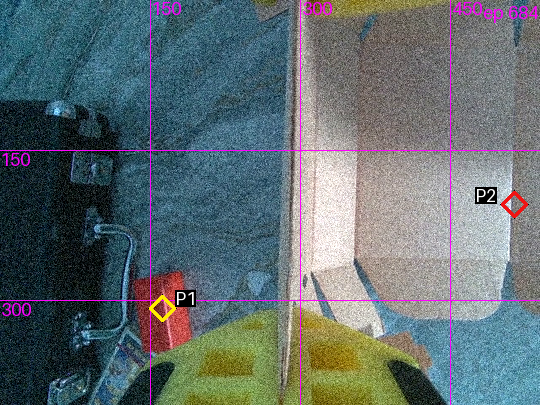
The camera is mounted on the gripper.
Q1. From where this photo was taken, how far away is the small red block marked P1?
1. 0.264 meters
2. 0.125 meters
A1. 1. 0.264 meters

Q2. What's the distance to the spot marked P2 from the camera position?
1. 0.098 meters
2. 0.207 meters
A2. 2. 0.207 meters

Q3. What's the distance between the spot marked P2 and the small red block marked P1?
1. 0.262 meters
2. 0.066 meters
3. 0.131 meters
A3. 1. 0.262 meters

